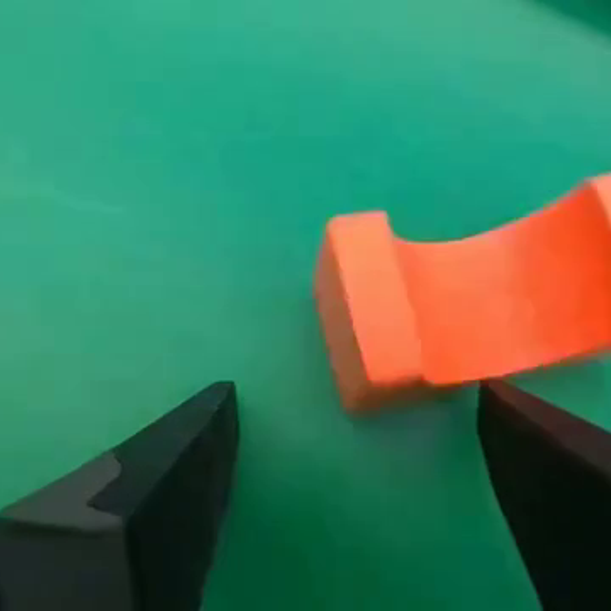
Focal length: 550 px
How far left or right should I steer the arm to line up with the red arch block at pixel x=501, y=292 (cm)? Answer: Taken left-right from the claw, the red arch block at pixel x=501, y=292 is located 2.9 centimetres right.
What's the approach distance from the fingertips to the red arch block at pixel x=501, y=292 (cm)? Answer: The approach depth from the fingertips to the red arch block at pixel x=501, y=292 is about 0.7 centimetres.
Should the arm shift up or down, in the image from its camera, to be aimed at the red arch block at pixel x=501, y=292? Answer: In this camera frame, the fingers aim at the red arch block at pixel x=501, y=292 once they move up.
